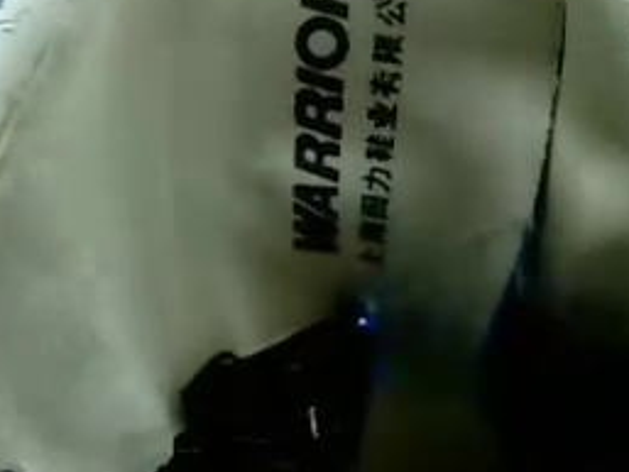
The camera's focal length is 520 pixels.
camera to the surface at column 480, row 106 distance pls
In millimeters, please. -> 79 mm from the camera.
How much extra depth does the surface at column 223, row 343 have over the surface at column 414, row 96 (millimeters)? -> About 24 mm further away.
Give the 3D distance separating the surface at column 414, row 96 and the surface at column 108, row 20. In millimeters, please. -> It's about 51 mm.
